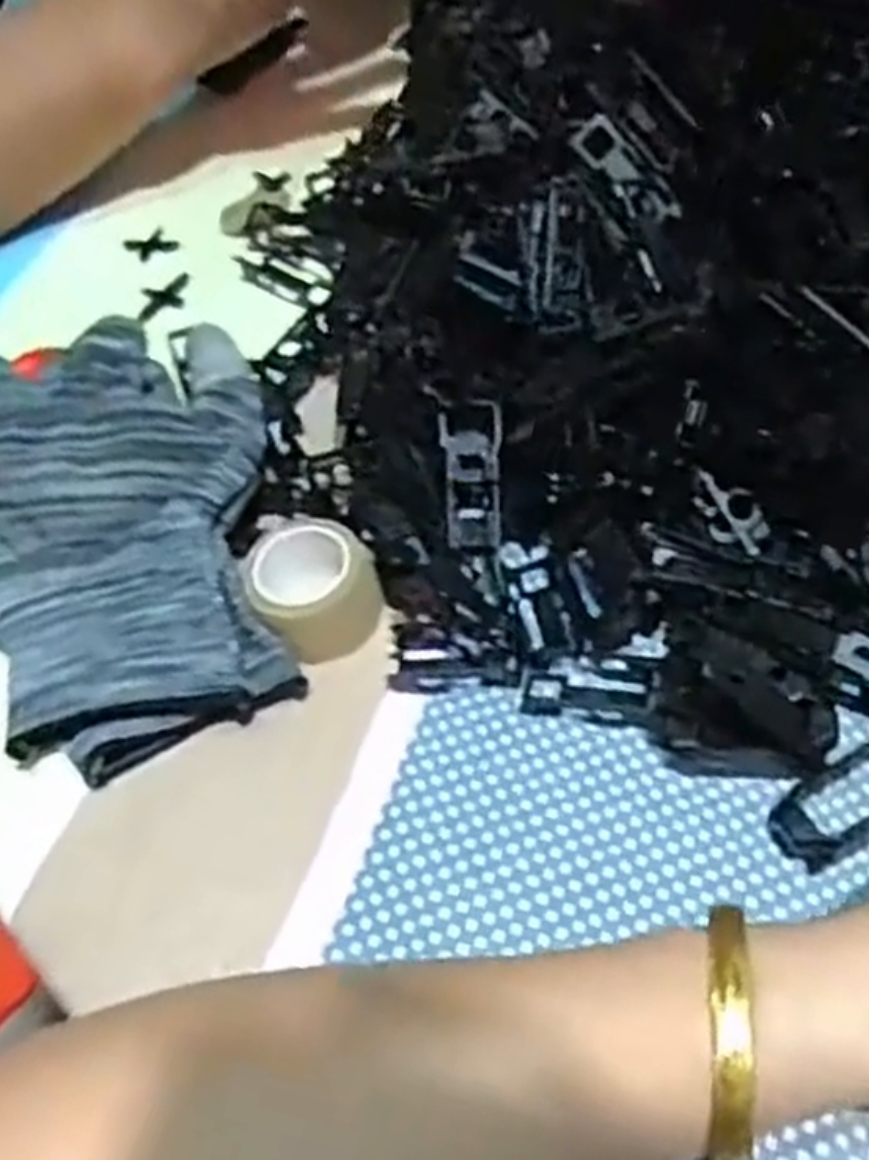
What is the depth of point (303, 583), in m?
0.34
